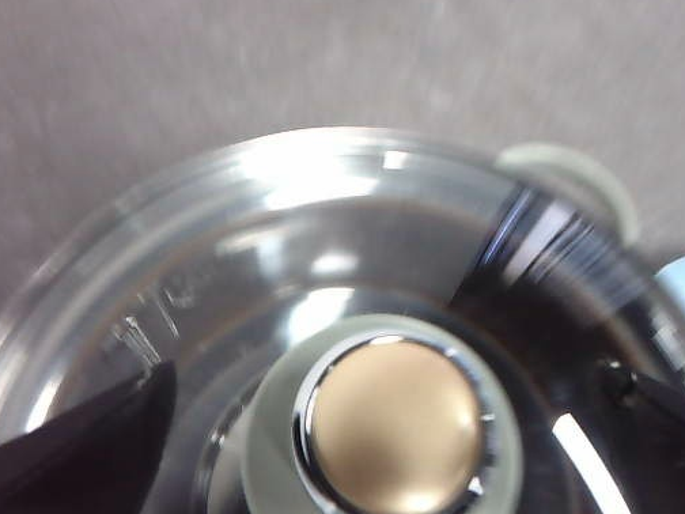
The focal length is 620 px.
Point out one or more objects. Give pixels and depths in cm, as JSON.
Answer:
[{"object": "sage-green knob", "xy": [383, 437], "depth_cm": 13.9}]

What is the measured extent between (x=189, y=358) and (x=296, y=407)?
4.14 inches

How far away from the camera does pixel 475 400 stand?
0.15m

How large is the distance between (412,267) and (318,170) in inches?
2.25

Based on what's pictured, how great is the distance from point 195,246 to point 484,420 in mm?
124

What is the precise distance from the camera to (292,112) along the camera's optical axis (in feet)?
1.38

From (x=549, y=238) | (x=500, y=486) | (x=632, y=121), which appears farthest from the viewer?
(x=632, y=121)

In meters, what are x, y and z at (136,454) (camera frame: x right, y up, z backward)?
(-0.037, -0.036, -0.116)

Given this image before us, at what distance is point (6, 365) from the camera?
0.628 feet

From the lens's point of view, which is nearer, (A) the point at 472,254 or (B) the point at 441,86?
(A) the point at 472,254

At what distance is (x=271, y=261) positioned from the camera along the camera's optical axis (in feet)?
0.80

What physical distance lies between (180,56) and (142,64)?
0.085 ft

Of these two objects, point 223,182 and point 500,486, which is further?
point 223,182

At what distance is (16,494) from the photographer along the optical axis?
0.09m

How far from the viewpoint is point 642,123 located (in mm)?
431

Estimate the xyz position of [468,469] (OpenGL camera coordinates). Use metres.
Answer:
(0.028, -0.048, -0.137)

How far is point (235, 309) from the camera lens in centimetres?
24.5

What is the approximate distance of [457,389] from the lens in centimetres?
14.5
